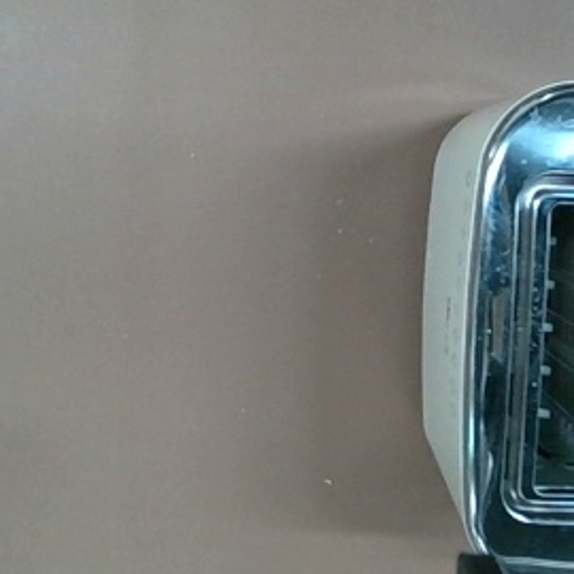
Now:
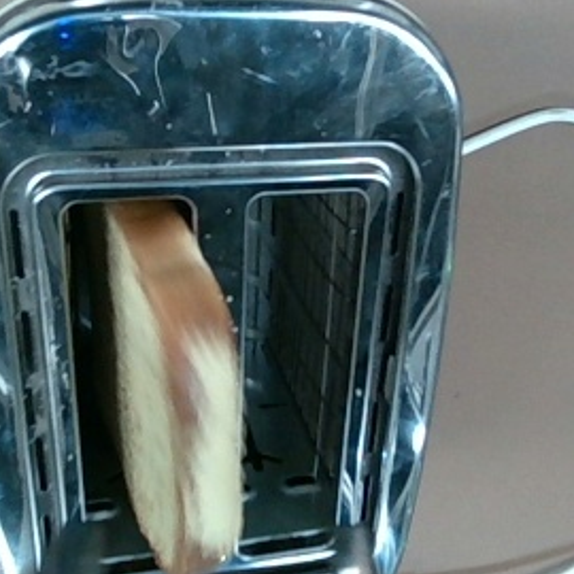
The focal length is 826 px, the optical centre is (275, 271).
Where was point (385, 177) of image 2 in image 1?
out of view
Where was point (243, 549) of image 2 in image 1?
out of view
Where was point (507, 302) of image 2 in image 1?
out of view
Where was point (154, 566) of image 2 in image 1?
out of view
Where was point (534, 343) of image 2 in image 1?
out of view
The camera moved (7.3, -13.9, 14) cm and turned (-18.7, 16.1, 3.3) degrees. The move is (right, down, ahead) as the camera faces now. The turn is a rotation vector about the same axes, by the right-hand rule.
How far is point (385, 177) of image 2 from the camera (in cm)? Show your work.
Match in image 1: out of view, so can't triangulate
Depth ≈ 24.5 cm
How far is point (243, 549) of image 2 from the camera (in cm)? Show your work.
Match in image 1: out of view, so can't triangulate
Depth ≈ 30.1 cm
